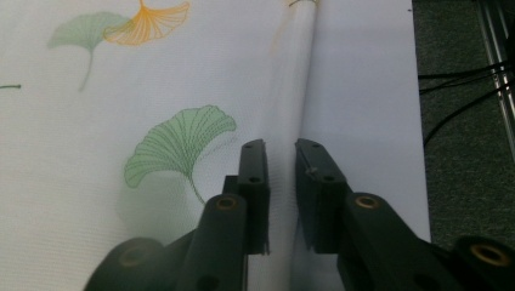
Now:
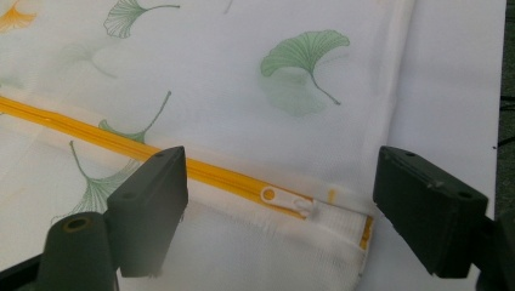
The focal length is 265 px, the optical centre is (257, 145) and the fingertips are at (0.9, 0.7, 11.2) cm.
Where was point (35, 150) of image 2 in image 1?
out of view
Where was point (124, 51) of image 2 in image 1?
out of view
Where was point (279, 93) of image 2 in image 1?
[150, 213]
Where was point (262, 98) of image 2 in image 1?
[126, 227]
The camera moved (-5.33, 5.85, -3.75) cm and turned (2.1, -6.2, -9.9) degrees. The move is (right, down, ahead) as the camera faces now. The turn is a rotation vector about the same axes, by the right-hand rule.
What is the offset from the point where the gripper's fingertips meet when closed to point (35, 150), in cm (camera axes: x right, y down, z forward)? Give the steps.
Match in image 1: out of view, so can't triangulate
Depth ≈ 17.0 cm
Right of the camera ≈ -14.4 cm
Down from the camera ≈ 0.4 cm
From the fingertips = (right, down, depth) - fingertips = (-14.4, 0.4, 17.0) - (0.9, 0.7, 11.2) = (-15.3, -0.3, 5.8) cm
Between the fingers? no
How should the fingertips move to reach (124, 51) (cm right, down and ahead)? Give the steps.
Match in image 1: out of view, so can't triangulate
Depth ≈ 19.4 cm
Right of the camera = (x - centre x) × depth / focal length = (124 - 257) × 19.4 / 265 = -9.7 cm
Down from the camera = (y - centre y) × depth / focal length = (51 - 145) × 19.4 / 265 = -6.9 cm
From the fingertips = (right, down, depth) - fingertips = (-9.7, -6.9, 19.4) - (0.9, 0.7, 11.2) = (-10.6, -7.6, 8.2) cm
Between the fingers? no
